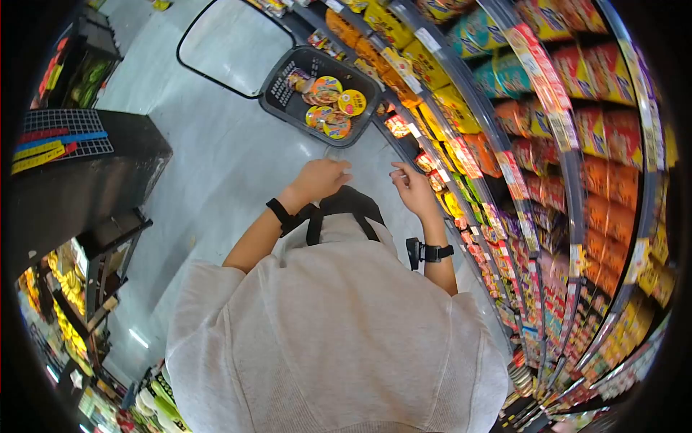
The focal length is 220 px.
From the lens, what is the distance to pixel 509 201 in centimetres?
87.6

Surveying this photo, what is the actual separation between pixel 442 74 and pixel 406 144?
0.767 metres

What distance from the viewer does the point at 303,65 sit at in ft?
3.368

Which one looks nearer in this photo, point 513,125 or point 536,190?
point 513,125

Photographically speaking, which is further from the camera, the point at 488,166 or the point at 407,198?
the point at 488,166

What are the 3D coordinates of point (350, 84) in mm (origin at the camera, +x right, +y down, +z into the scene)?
(19, -707, 1037)

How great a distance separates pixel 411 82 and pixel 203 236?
164.8 centimetres

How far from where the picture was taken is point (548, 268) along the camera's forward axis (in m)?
0.723

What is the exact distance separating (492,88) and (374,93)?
65.7 cm

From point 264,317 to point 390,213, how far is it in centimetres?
152.6

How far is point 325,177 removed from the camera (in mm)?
454

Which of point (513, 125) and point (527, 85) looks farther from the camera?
point (513, 125)

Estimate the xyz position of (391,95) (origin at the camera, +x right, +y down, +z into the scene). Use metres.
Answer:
(0.236, -0.642, 1.026)

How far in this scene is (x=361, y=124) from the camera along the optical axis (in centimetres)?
98.6

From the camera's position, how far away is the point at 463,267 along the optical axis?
2027 millimetres

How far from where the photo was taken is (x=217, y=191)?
1.351 metres

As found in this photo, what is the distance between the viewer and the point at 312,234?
490mm

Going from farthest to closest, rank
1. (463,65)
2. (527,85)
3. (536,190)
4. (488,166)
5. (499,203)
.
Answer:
(499,203), (488,166), (536,190), (463,65), (527,85)

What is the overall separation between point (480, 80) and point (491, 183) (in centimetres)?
57.2

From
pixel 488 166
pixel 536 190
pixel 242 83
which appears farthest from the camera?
pixel 242 83

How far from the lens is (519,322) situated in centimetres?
174.3

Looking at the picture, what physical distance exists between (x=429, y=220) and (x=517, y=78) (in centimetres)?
44.8

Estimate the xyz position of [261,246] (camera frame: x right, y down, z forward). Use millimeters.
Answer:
(-161, 55, 392)
